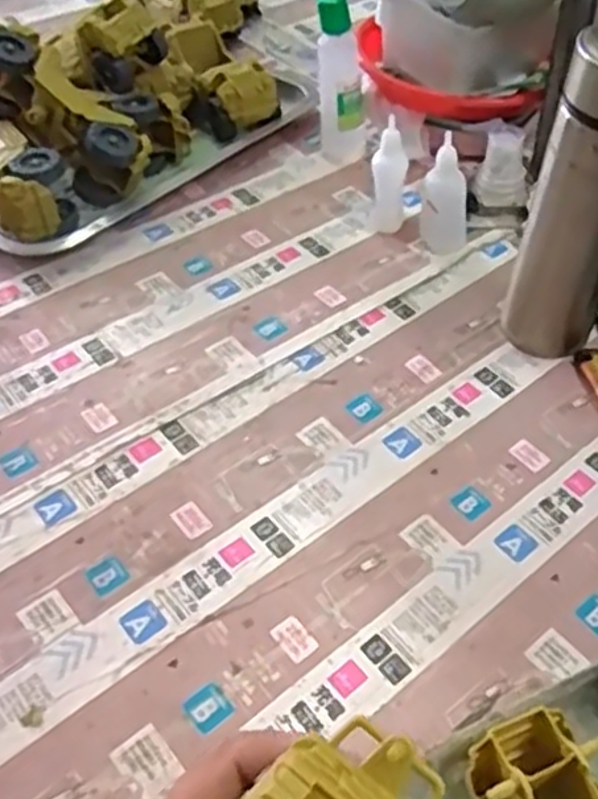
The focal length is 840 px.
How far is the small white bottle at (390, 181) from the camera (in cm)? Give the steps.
Edges: (390, 114), (390, 234)
True span ~ 9.4 cm
Span in the image = 234 - 114 = 120 px
Depth = focal length * true span / span in the image = 840 * 9.4 / 120 = 65.8 cm
